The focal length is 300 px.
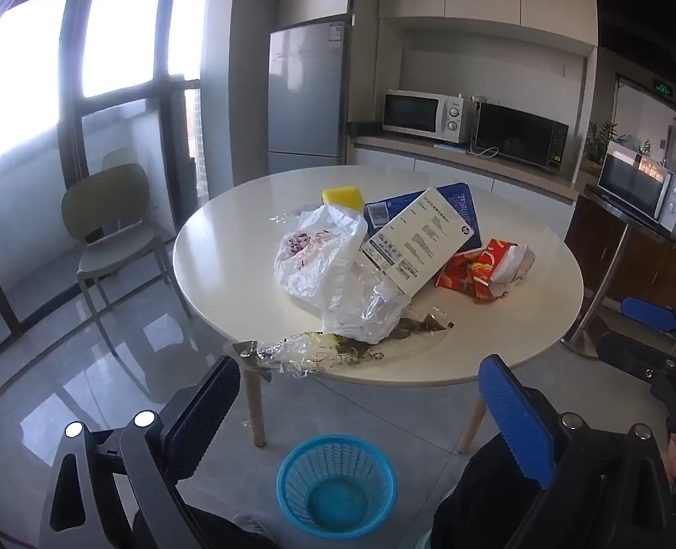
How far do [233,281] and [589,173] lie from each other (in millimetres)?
1779

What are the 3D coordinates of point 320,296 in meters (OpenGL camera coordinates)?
(-0.015, -0.019, -0.257)

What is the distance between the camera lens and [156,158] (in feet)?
5.638

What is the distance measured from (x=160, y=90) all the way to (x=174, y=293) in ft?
4.328

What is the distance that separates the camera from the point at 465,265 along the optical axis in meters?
0.318

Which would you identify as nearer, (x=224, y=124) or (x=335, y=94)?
(x=335, y=94)

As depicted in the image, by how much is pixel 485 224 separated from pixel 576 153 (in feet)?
3.834

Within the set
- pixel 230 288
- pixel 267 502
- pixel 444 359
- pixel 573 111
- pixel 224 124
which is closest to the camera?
pixel 444 359

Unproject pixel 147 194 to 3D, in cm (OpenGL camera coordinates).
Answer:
(-93.0, 38.4, -118.2)

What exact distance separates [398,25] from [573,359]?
80.50 inches

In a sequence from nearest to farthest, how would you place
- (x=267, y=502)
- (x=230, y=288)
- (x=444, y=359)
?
1. (x=444, y=359)
2. (x=230, y=288)
3. (x=267, y=502)

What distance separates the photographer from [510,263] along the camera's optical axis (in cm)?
28.1

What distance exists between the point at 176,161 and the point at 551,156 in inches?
88.15

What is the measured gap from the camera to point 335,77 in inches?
47.95

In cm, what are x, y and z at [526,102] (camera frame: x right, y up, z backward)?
(103.0, 97.5, -119.1)

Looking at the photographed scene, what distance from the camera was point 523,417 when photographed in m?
0.069

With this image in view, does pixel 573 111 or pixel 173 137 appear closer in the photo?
pixel 573 111

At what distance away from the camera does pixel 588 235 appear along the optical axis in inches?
49.12

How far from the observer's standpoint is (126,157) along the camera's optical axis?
5.449 ft

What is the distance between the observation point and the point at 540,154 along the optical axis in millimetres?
1010

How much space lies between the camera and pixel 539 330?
0.271 m

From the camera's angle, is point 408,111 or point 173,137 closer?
point 408,111

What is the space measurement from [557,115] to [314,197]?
1.518 metres
